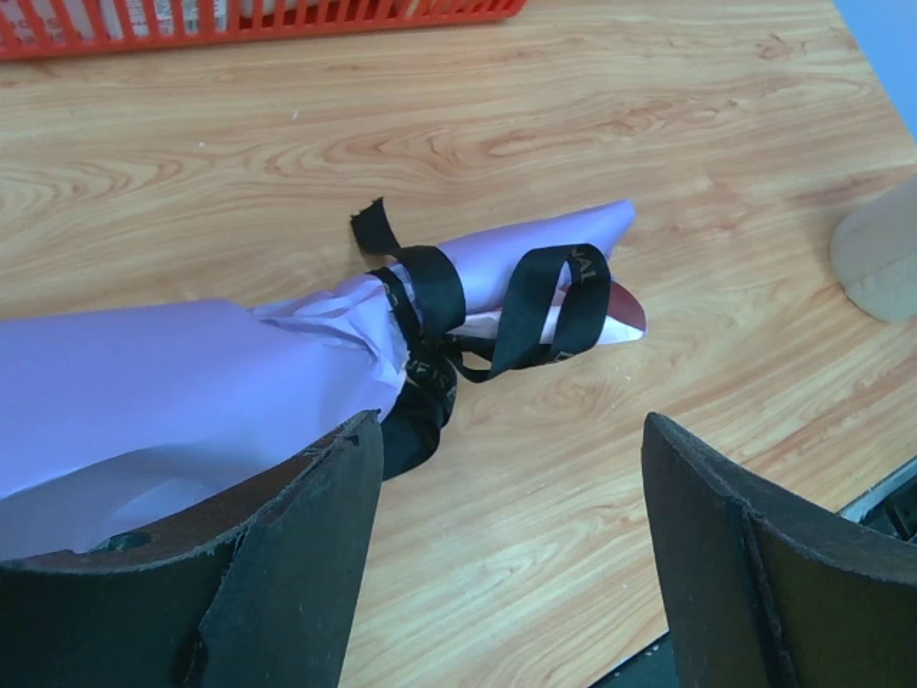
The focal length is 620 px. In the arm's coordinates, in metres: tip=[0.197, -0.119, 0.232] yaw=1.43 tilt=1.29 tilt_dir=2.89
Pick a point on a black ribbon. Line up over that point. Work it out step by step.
Black ribbon: pixel (515, 351)
Spot straight below the gripper: (362, 520)
Gap right in the image ≈ 0.059 m
Gap up in the image ≈ 0.081 m
Image right, in the arm's axes = (cos(yaw), sin(yaw)) = (cos(1.43), sin(1.43)) = (0.140, 0.990)
Image up, in the arm's axes = (-sin(yaw), cos(yaw)) = (-0.990, 0.140)
Move = gap right × image right + gap up × image up = 0.059 × (0.140, 0.990) + 0.081 × (-0.990, 0.140) = (-0.072, 0.070) m
Goal = tip + move = (0.197, -0.119) + (-0.072, 0.070) = (0.125, -0.049) m
Length of the move = √((-0.072)² + 0.070²) = 0.100 m
Already lined up (within 0.02 m)? 0.100 ≥ 0.02, so no
